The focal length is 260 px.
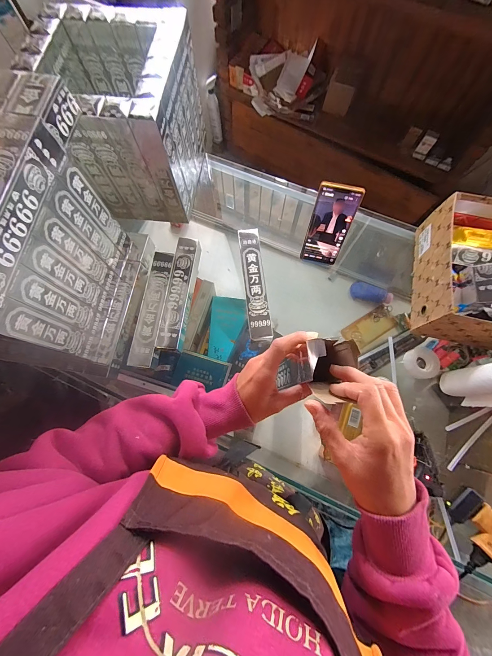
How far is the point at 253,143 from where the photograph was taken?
1401mm

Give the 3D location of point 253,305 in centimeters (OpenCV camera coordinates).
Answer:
(1.4, -4.2, 49.3)

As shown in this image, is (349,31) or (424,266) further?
(349,31)

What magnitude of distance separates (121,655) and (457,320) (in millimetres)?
534

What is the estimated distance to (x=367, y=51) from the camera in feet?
3.583

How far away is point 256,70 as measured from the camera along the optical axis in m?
1.124

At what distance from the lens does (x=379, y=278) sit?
75.1cm

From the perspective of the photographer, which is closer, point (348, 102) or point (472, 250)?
point (472, 250)

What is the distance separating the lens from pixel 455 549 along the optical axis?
41.4 cm

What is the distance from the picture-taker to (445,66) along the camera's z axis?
102.3cm

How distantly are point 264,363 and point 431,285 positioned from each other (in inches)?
14.84

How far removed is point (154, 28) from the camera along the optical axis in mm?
427

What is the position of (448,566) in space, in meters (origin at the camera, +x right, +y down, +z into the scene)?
(0.183, 0.215, 0.239)

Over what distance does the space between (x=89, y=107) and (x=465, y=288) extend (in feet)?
2.186

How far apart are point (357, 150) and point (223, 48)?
0.719 m

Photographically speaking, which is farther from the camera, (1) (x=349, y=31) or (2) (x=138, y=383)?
(1) (x=349, y=31)

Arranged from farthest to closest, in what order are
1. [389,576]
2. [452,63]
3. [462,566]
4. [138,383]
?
[452,63] → [138,383] → [462,566] → [389,576]

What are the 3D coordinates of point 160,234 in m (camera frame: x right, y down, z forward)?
(-0.269, -0.294, 0.829)

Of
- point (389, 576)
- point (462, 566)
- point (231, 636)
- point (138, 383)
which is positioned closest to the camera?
point (231, 636)

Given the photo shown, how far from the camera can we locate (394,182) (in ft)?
3.887

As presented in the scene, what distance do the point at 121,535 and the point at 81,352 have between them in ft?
1.057

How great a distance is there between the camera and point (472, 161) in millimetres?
1036

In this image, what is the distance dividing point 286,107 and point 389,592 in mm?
1501
